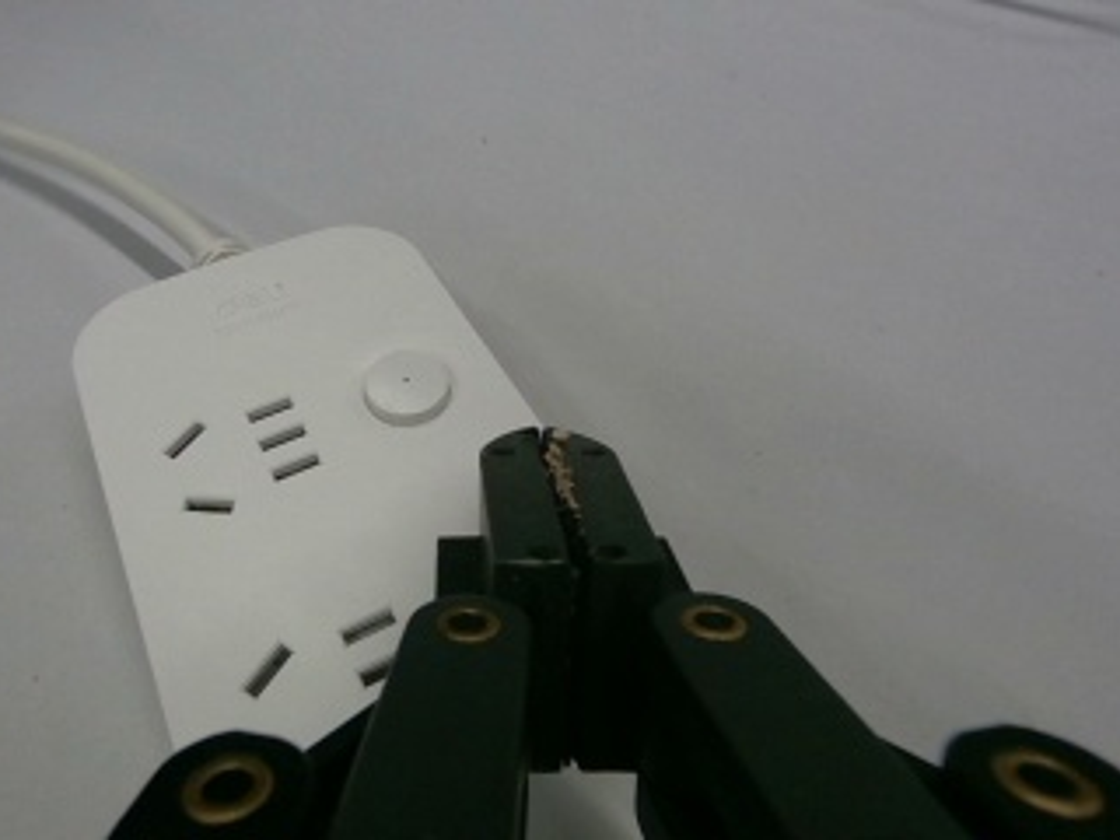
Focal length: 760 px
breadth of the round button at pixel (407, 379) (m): 0.014
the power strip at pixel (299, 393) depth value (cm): 12.8
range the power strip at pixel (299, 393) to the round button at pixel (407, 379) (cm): 1.8
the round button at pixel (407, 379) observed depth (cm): 12.7
